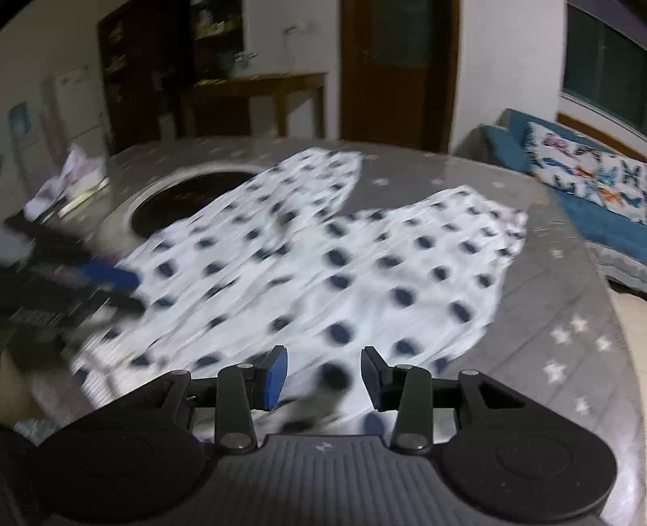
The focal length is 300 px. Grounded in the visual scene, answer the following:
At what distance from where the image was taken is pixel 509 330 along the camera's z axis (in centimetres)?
22.4

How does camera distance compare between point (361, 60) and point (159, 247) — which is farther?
point (361, 60)

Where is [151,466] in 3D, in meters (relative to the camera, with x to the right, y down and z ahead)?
(-0.032, 0.034, 0.041)

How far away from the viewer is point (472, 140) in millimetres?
1802

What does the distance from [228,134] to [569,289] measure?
111.84 inches

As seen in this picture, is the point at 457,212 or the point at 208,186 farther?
the point at 208,186

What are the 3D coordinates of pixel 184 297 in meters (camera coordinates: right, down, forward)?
(-0.122, 0.015, 0.245)

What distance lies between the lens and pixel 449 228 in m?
0.34

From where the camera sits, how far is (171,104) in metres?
3.06

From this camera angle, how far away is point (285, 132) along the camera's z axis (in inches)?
61.07

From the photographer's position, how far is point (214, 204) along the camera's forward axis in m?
0.39

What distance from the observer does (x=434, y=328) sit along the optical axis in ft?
0.76

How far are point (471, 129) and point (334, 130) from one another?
1.06 metres

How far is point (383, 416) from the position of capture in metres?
0.18

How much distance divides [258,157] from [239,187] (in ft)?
0.54

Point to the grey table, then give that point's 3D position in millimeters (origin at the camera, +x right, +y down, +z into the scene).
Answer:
[566, 315], at (248, 36, 230)

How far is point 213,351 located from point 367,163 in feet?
1.43

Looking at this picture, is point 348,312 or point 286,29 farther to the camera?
point 286,29
